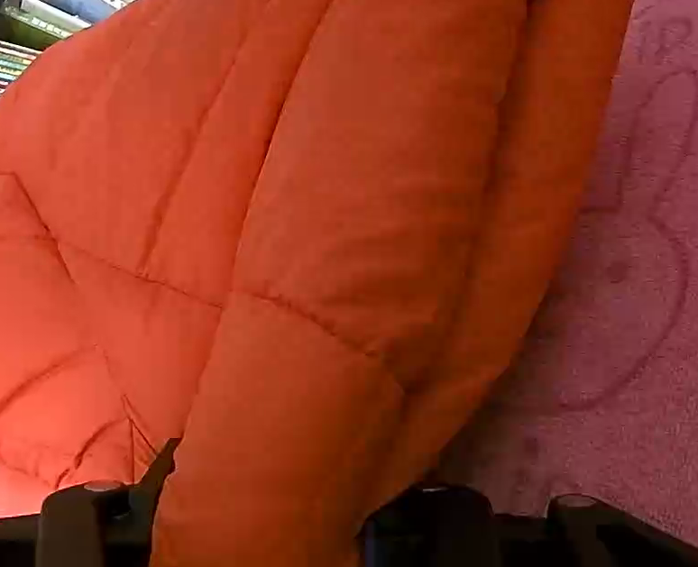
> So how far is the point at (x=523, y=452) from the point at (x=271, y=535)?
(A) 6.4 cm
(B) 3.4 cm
(A) 6.4 cm
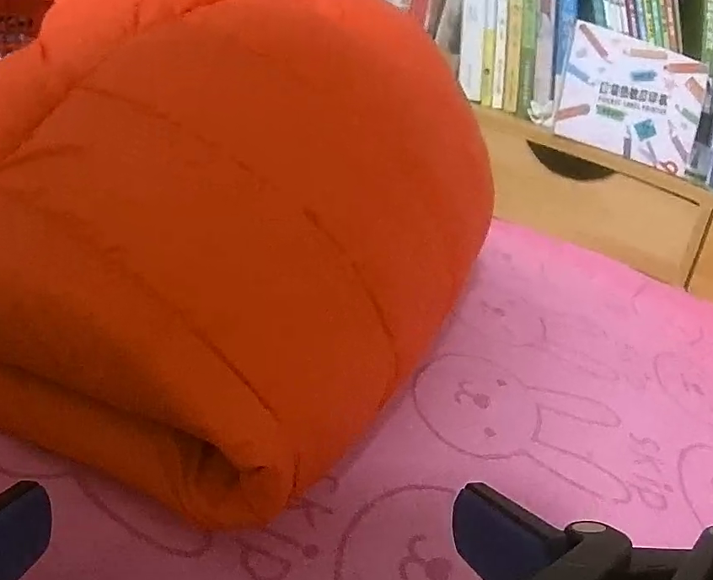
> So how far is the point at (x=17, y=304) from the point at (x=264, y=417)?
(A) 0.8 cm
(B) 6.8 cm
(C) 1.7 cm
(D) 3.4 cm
(B) 6.8 cm
